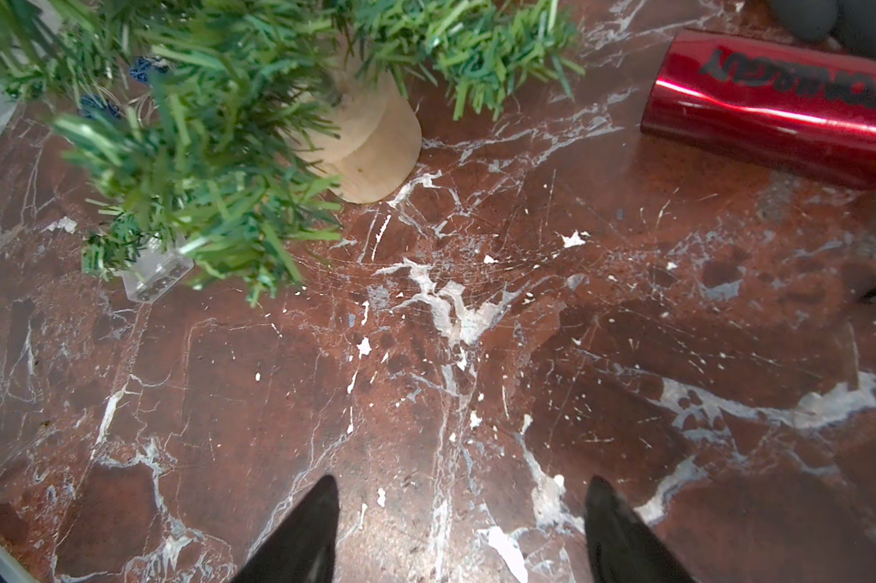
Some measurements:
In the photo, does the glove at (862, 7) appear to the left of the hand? no
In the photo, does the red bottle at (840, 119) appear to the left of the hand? no
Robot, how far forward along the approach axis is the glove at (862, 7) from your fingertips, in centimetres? Still 16cm.
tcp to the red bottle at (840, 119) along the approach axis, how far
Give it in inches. The red bottle at (840, 119) is 4in ahead.
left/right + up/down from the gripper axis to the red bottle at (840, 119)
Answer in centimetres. Shift 16cm to the right and 8cm up.
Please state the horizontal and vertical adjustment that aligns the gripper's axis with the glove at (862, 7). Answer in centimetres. Move the gripper 20cm to the right and 12cm up.
